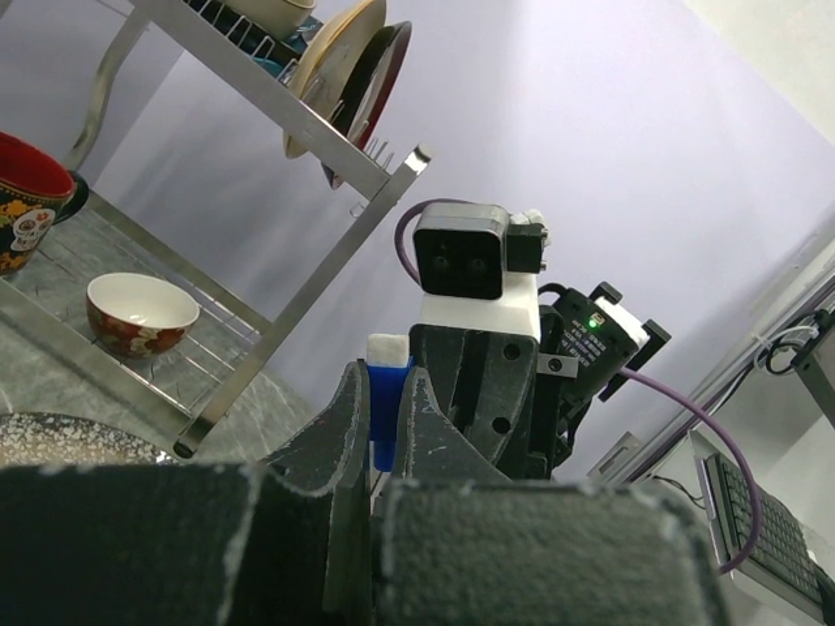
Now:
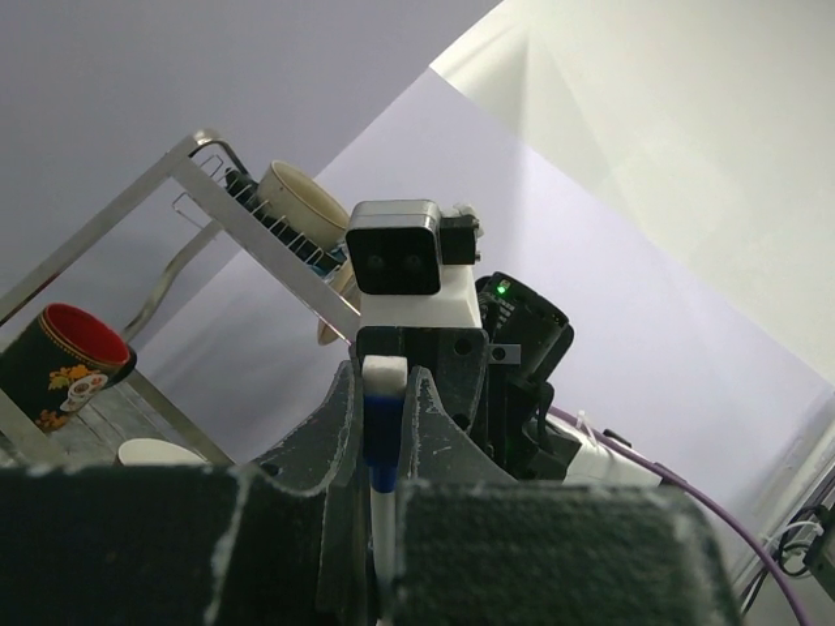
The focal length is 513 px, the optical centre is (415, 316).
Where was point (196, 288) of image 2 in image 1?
[146, 96]
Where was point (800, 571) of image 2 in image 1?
[785, 369]
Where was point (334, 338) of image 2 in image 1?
[303, 151]
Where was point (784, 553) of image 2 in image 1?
[773, 351]
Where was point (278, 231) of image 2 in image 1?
[213, 15]
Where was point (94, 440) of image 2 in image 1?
[66, 277]
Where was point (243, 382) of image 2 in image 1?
[218, 203]
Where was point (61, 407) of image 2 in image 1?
[13, 247]
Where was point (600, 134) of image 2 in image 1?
out of view
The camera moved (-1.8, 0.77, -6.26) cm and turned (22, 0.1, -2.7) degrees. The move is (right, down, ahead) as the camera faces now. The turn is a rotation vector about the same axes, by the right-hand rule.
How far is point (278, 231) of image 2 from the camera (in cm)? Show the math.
Same point in image 1: (213, 15)
Lens distortion: small
With the camera's turn undone = (213, 15) rotated by (-22, -0.1, 2.7) degrees = (247, 232)
Parallax in x = 247 − 278 = -31 px
Pixels from centre = 247 − 415 = -168 px
Depth = (focal length × move right − pixels from centre × move ahead) / parallax = (513 × (-1.8) − (-168) × (-6.26)) / (-31) = (-923.4 − 1051.68) / (-31) = -1975.08 / (-31) = 63.7 cm
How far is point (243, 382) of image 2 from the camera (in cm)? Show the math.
Same point in image 1: (218, 203)
Lens distortion: small
With the camera's turn undone = (218, 203) rotated by (-22, -0.1, 2.7) degrees = (220, 393)
Parallax in x = 220 − 243 = -23 px
Pixels from centre = 220 − 415 = -195 px
Depth = (focal length × move right − pixels from centre × move ahead) / parallax = (513 × (-1.8) − (-195) × (-6.26)) / (-23) = (-923.4 − 1220.7) / (-23) = -2144.1 / (-23) = 93.2 cm
